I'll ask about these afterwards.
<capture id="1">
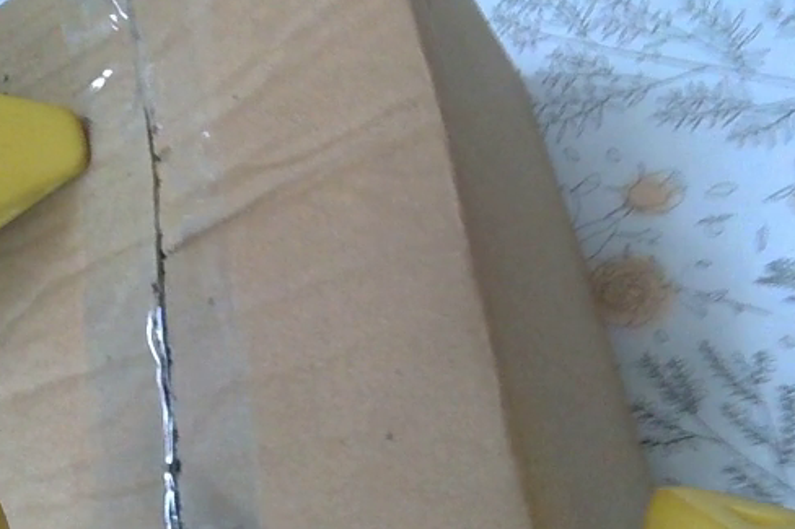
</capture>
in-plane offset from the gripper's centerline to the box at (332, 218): Right: 0.2 centimetres and up: 3.4 centimetres.
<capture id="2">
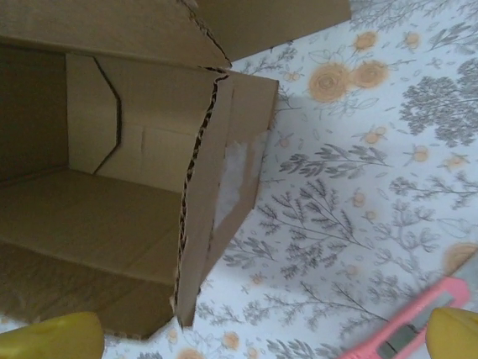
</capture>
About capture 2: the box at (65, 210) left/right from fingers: Left: 16.6 centimetres.
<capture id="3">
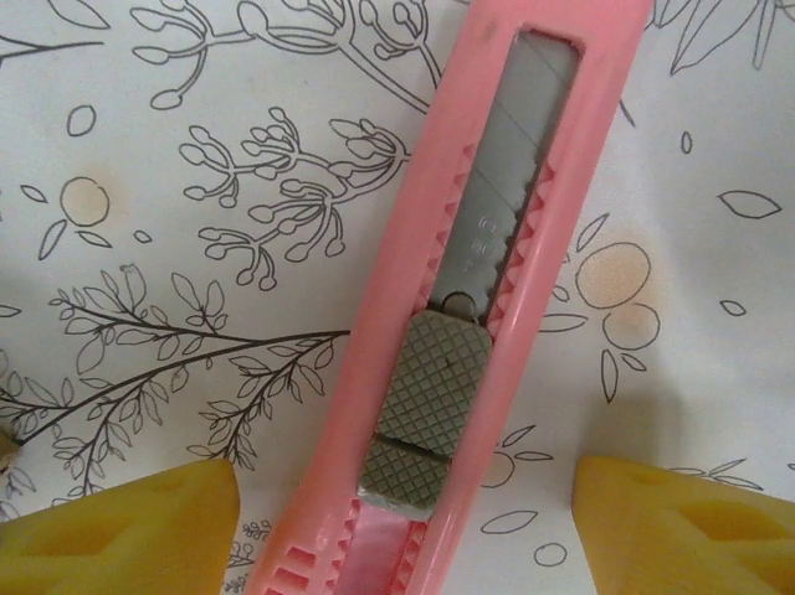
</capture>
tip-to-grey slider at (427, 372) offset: Right: 0.3 centimetres, up: 2.8 centimetres and back: 0.5 centimetres.
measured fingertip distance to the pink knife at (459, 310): 3.7 centimetres.
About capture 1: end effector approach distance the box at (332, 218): 3.7 centimetres.
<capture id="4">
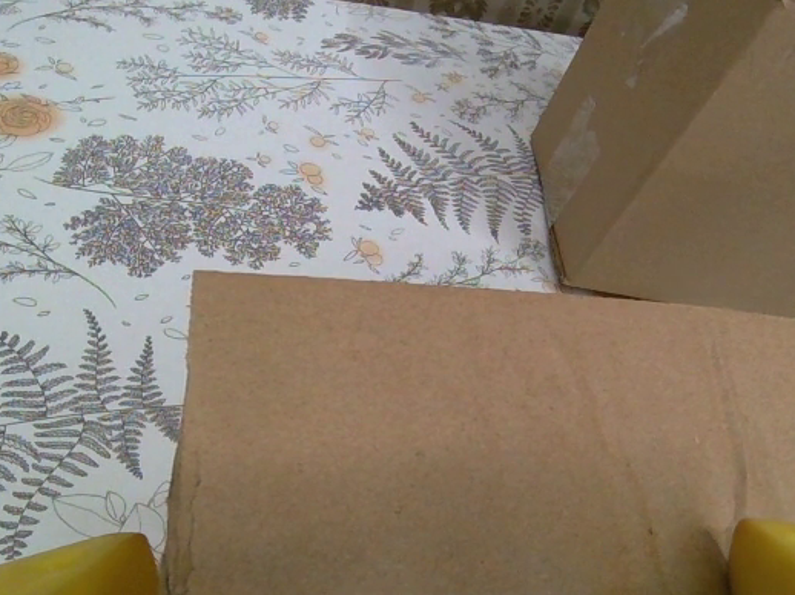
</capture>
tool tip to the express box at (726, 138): 23.8 centimetres.
